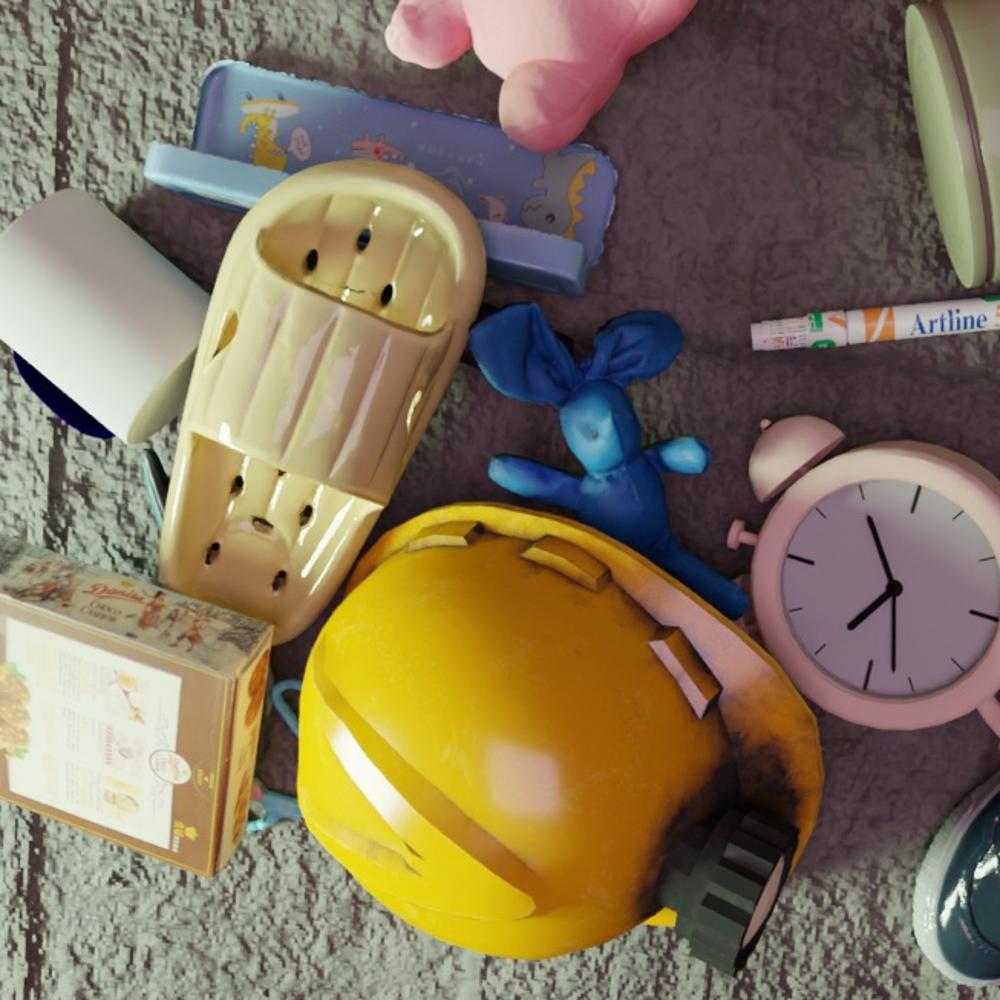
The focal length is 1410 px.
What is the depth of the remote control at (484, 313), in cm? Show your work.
Edge pixels: (305, 266), (573, 345)
True size across the view ≈ 13.2 cm
Size in the image = √((573 − 305)² + (345 − 266)²) = 279 px
Distance from the camera = focal length × true size ÷ size in the image = 1410 × 13.2 ÷ 279 = 66.7 cm
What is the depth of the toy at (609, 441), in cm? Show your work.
Edge pixels: (654, 311), (730, 619)
True size across the view ≈ 14.8 cm
Size in the image = √((730 − 654)² + (619 − 311)²) = 317 px
Distance from the camera = focal length × true size ÷ size in the image = 1410 × 14.8 ÷ 317 = 65.8 cm
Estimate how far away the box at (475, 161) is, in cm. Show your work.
Edge pixels: (150, 143), (601, 250)
True size across the view ≈ 21.7 cm
Size in the image = √((601 − 150)² + (250 − 143)²) = 464 px
Distance from the camera = focal length × true size ÷ size in the image = 1410 × 21.7 ÷ 464 = 65.9 cm
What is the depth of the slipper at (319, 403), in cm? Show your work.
Edge pixels: (405, 167), (215, 605)
True size across the view ≈ 21.3 cm
Size in the image = √((405 − 215)² + (605 − 167)²) = 477 px
Distance from the camera = focal length × true size ÷ size in the image = 1410 × 21.3 ÷ 477 = 63.0 cm
